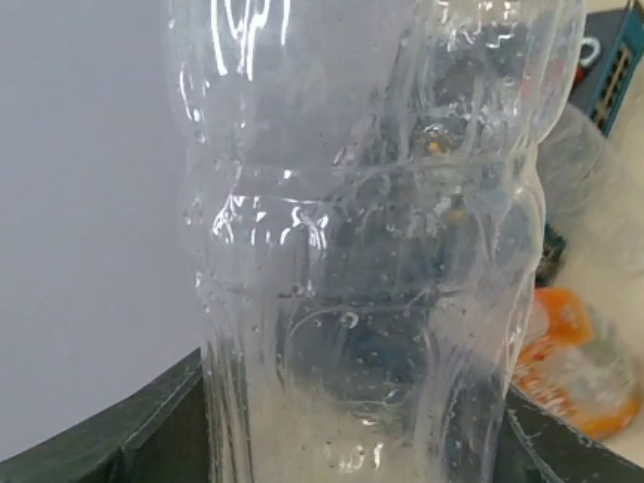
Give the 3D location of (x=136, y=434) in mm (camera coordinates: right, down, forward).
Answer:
(-26, 27, 93)

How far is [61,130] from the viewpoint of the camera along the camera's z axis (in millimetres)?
631

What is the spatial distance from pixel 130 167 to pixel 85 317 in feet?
0.532

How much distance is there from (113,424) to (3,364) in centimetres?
63.0

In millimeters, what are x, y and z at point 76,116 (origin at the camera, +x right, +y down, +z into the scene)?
(-232, -119, 632)

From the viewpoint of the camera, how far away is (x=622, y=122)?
575mm

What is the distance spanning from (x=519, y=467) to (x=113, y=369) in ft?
2.228

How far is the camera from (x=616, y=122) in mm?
581

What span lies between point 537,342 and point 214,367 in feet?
0.992

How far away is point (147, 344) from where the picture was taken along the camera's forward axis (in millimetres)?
715

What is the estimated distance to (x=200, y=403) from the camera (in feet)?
0.388

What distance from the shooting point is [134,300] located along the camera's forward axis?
2.296 ft

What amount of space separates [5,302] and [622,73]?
62.8cm

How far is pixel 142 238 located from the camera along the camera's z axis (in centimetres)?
68.6

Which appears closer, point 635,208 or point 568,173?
point 568,173

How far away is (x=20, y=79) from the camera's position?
1.984 ft

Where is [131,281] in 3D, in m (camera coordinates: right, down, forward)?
(-0.199, 0.043, 0.694)

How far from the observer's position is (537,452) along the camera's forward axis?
82mm

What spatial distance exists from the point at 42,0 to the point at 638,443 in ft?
2.025
